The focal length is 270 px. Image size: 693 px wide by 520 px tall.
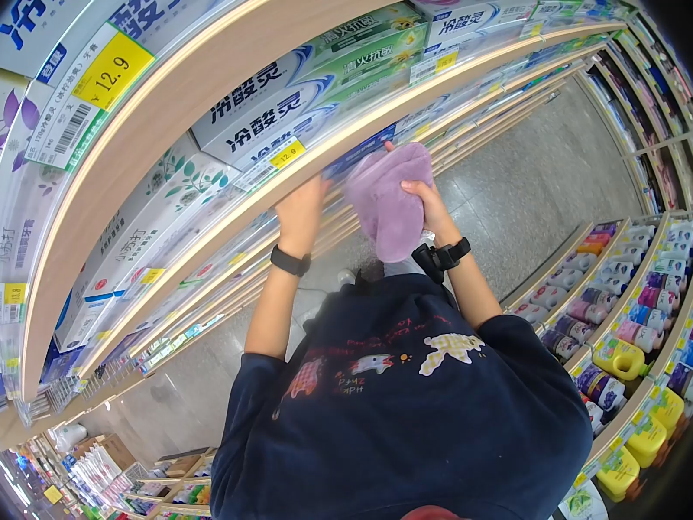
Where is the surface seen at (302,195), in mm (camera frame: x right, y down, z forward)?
(-61, -90, 360)

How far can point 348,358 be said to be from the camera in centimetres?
28.3

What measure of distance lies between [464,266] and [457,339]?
15.9cm

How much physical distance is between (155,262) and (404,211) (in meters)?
0.34

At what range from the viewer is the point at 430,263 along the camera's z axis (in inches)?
16.97

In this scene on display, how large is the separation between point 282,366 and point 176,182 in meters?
0.29

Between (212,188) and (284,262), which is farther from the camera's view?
(284,262)

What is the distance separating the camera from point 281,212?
14.46 inches

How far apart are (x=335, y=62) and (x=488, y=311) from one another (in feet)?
1.28

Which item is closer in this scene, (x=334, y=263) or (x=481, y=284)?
(x=481, y=284)

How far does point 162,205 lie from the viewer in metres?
0.20

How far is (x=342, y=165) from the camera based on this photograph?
394 millimetres

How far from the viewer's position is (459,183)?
1.37m

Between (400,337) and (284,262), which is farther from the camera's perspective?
(284,262)

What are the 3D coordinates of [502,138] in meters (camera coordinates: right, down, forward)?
(1.061, -0.798, 1.411)

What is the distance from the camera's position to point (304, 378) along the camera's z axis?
0.868ft

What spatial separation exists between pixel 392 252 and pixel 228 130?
0.864ft

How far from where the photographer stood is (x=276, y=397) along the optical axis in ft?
0.92

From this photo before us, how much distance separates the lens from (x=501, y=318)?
13.74 inches

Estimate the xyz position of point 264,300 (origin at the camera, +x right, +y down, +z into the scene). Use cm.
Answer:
(-12.2, 6.0, 37.9)

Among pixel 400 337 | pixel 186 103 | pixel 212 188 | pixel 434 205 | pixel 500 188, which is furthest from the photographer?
pixel 500 188

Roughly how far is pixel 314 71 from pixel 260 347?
14.12 inches

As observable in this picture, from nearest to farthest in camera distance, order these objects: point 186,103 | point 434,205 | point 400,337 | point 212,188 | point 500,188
point 186,103, point 212,188, point 400,337, point 434,205, point 500,188
